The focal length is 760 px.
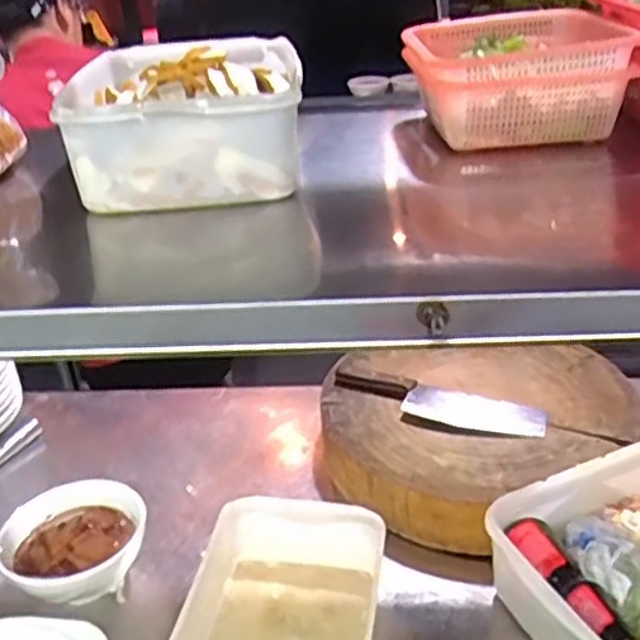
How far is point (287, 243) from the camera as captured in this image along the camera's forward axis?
68.3cm

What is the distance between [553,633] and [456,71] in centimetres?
57.1

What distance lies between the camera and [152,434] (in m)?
1.293

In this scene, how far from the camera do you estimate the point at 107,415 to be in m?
1.348

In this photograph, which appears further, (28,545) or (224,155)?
(28,545)

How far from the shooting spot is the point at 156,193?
0.641 meters

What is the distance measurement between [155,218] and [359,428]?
537 millimetres

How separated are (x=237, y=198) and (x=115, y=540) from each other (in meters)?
0.521

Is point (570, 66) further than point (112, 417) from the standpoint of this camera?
No

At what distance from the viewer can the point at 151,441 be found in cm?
126.8

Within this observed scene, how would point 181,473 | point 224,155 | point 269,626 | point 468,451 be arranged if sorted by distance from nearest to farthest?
point 224,155
point 269,626
point 468,451
point 181,473

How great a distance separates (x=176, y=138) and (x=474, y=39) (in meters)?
0.383

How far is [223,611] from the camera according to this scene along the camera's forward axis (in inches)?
36.77

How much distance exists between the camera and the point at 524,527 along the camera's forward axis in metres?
0.892

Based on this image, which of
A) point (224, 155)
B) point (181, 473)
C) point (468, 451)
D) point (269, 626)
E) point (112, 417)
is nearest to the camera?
point (224, 155)

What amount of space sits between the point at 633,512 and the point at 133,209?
0.707 m

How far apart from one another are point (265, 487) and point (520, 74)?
69.6cm

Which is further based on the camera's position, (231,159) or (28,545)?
(28,545)

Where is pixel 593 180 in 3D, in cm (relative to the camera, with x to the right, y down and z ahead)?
(26.0, -13.2, 71.4)

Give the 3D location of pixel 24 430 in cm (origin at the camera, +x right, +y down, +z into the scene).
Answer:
(-48.8, 18.2, 128.2)

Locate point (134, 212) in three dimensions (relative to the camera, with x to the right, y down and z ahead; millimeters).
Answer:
(-157, -92, 650)

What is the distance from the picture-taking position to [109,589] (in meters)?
0.943

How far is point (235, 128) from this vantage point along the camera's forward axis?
0.613 m
